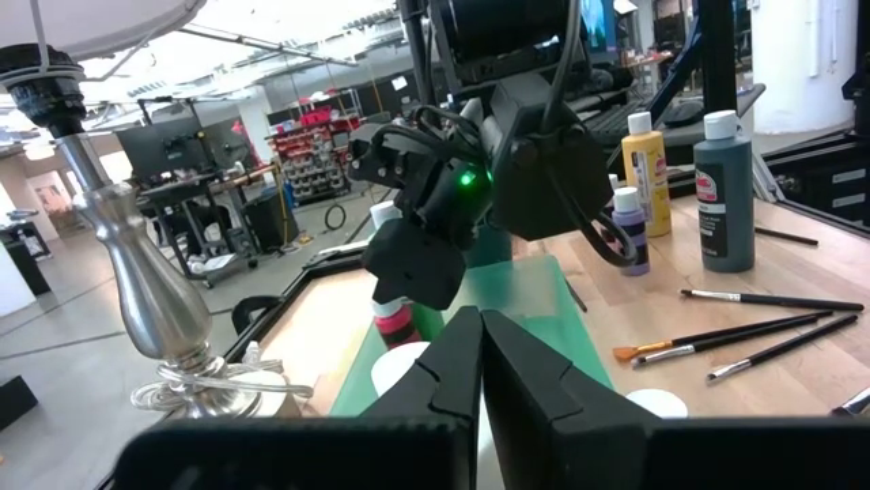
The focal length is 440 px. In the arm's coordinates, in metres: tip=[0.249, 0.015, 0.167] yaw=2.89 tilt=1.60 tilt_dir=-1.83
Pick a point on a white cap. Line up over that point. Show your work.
White cap: pixel (721, 121)
Spot straight below the gripper: below the picture
Error right in the picture ≈ 0.269 m
Error up in the picture ≈ 0.355 m
Picture right, in the arm's axes = (cos(yaw), sin(yaw)) = (cos(2.89), sin(2.89)) = (-0.969, 0.249)
Picture up, in the arm's axes = (-sin(yaw), cos(yaw)) = (-0.249, -0.969)
Move = error right × picture right + error up × picture up = 0.269 × (-0.969, 0.249) + 0.355 × (-0.249, -0.969) = (-0.349, -0.277) m
Target = tip + move = (0.249, 0.015) + (-0.349, -0.277) = (-0.100, -0.262) m
Length of the move = √((-0.349)² + (-0.277)²) = 0.446 m
Lined up before moving (within 0.02 m)? 0.446 ≥ 0.02, so no
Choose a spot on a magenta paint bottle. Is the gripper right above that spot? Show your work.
Magenta paint bottle: pixel (630, 217)
Spot straight below the gripper: below the picture
Error right in the picture ≈ 0.178 m
Error up in the picture ≈ 0.380 m
Picture right, in the arm's axes = (cos(yaw), sin(yaw)) = (cos(2.89), sin(2.89)) = (-0.969, 0.249)
Picture up, in the arm's axes = (-sin(yaw), cos(yaw)) = (-0.249, -0.969)
Move = error right × picture right + error up × picture up = 0.178 × (-0.969, 0.249) + 0.380 × (-0.249, -0.969) = (-0.267, -0.324) m
Target = tip + move = (0.249, 0.015) + (-0.267, -0.324) = (-0.018, -0.309) m
Length of the move = √((-0.267)² + (-0.324)²) = 0.420 m
Lined up (within 0.02 m)? 0.420 ≥ 0.02, so no
